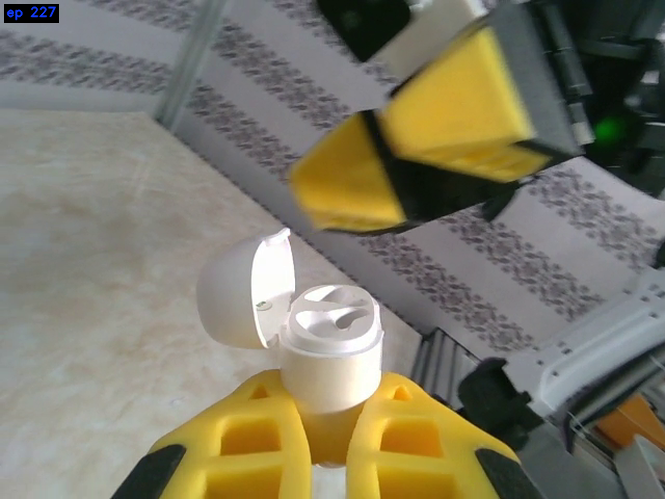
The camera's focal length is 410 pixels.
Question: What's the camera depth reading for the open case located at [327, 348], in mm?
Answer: Around 75 millimetres

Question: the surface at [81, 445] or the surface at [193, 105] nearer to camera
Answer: The surface at [81, 445]

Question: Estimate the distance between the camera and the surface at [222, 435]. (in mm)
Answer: Around 68 millimetres

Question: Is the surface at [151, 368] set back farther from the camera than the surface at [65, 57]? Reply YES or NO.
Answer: NO

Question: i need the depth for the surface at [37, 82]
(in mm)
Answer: Around 614 millimetres

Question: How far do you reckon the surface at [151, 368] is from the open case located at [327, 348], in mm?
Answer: Around 377 millimetres

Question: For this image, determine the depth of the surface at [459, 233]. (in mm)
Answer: Around 754 millimetres

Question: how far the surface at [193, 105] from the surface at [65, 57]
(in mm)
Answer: Around 273 millimetres

